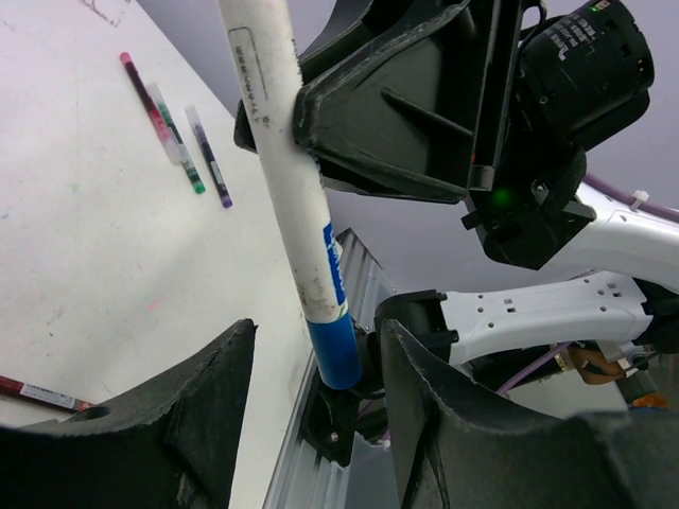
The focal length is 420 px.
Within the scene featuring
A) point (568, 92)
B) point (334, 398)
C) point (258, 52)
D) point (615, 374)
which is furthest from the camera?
point (615, 374)

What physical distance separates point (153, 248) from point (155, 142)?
0.14 meters

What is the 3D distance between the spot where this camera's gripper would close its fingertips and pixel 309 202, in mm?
57

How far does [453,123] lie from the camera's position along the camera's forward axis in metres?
0.14

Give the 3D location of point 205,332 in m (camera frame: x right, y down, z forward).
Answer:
(-0.127, 0.067, 0.371)

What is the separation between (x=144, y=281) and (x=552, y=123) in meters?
0.32

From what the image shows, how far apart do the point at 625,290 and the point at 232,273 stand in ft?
1.27

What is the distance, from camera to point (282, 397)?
1.348 feet

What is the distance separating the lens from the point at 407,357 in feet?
0.34

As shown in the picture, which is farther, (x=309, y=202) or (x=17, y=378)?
(x=17, y=378)

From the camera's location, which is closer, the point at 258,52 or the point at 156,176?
the point at 258,52

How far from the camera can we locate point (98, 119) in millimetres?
385

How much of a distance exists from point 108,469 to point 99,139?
0.40 m

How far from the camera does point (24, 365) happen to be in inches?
9.74

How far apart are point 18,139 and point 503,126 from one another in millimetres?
347

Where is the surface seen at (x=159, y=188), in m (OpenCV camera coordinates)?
(-0.185, -0.069, 0.409)

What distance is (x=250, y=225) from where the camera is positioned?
19.77 inches

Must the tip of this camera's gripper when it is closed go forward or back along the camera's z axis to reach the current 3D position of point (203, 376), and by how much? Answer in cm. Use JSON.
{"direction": "back", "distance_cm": 5.7}

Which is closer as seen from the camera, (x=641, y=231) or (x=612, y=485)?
(x=612, y=485)

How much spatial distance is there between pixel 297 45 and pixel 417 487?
1.992ft

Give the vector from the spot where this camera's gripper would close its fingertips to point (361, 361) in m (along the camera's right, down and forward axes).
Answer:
(0.025, 0.088, 0.300)

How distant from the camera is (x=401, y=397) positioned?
0.10m

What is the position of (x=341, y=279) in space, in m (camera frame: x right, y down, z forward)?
(-0.001, 0.006, 0.122)

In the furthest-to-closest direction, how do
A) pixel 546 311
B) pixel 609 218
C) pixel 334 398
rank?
pixel 334 398, pixel 546 311, pixel 609 218

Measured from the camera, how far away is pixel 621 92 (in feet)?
0.67

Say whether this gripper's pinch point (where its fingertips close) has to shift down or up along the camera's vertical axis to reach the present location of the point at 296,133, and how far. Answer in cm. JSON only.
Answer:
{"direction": "up", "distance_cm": 5.4}

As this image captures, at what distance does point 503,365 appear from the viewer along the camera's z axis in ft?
2.81
